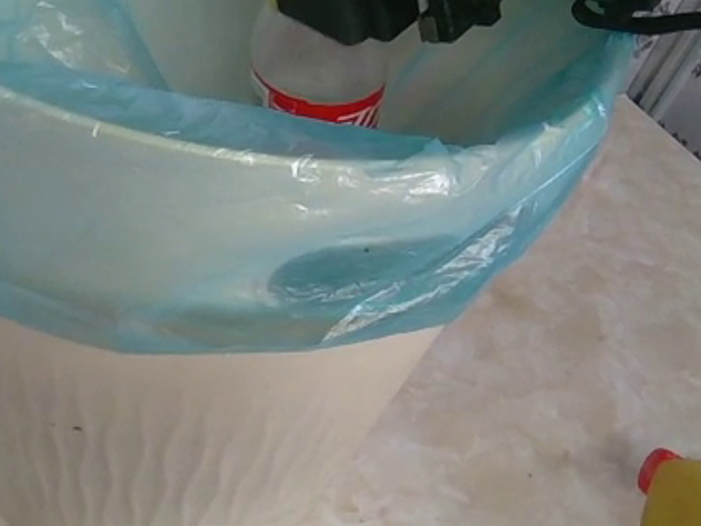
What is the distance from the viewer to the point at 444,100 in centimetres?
31.3

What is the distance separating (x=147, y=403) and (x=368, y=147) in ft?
0.371

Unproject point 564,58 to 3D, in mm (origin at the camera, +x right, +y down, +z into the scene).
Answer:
(70, -68, 253)

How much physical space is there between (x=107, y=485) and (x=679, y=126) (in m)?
0.811

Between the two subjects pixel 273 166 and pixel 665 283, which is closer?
pixel 273 166

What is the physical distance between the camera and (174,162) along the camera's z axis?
153 mm

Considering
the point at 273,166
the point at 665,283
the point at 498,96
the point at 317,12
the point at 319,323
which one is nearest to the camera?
the point at 273,166

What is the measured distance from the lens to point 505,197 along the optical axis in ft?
0.627

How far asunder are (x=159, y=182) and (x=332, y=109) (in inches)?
5.60

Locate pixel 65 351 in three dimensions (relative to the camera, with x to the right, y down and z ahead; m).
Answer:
(-0.082, 0.026, 0.211)

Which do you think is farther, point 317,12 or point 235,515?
point 235,515

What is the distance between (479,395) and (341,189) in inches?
15.01

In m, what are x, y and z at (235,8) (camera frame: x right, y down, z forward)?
(-0.058, -0.129, 0.369)

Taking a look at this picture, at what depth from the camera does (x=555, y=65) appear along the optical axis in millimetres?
255

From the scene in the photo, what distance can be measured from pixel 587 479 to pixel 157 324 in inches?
15.49

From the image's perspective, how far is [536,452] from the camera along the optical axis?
50.2 cm

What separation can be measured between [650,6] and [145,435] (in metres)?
0.207

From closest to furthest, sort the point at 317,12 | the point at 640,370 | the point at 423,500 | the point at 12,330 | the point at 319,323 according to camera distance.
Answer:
the point at 319,323 → the point at 12,330 → the point at 317,12 → the point at 423,500 → the point at 640,370

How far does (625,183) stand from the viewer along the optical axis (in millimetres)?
749

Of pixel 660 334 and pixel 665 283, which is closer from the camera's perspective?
pixel 660 334

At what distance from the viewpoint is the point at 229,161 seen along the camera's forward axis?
15.5cm

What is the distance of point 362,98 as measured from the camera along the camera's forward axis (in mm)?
288

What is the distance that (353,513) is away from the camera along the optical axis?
1.432 feet
